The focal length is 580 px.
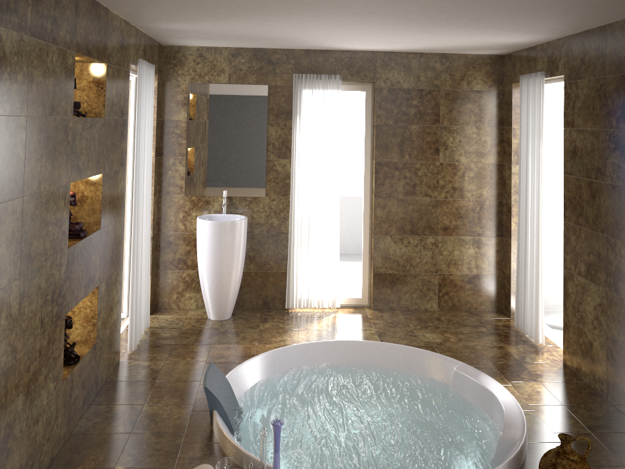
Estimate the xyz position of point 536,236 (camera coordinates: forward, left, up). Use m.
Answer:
(5.00, -1.87, -0.01)

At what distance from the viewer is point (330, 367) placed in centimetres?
437

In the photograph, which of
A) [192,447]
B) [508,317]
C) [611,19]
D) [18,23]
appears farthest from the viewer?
[508,317]

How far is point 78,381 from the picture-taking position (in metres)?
3.66

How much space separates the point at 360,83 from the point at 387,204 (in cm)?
121

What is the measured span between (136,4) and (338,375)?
9.12 feet

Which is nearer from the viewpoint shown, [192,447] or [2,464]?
[2,464]

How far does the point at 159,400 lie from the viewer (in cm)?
403

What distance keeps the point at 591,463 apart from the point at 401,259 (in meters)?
2.61

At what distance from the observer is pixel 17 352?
2.74m

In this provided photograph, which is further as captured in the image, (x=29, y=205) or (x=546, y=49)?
(x=546, y=49)

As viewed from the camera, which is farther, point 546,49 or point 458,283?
point 458,283

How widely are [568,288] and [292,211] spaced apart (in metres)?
2.43

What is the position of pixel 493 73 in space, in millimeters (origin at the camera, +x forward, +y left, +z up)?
(5541, -1785, 1561)

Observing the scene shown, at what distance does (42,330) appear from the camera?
3.00 metres

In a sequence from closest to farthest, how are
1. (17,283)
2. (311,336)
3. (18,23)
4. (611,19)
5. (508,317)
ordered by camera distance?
(18,23) < (17,283) < (611,19) < (311,336) < (508,317)

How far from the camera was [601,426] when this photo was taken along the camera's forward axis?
152 inches

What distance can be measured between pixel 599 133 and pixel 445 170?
185 centimetres

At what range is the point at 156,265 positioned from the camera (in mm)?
5703

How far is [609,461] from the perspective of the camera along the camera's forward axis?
11.5 feet

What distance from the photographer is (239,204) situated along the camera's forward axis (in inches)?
222

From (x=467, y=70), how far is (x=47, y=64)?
4067 mm

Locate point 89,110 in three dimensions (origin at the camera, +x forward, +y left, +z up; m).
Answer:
(3.67, 1.44, 0.79)
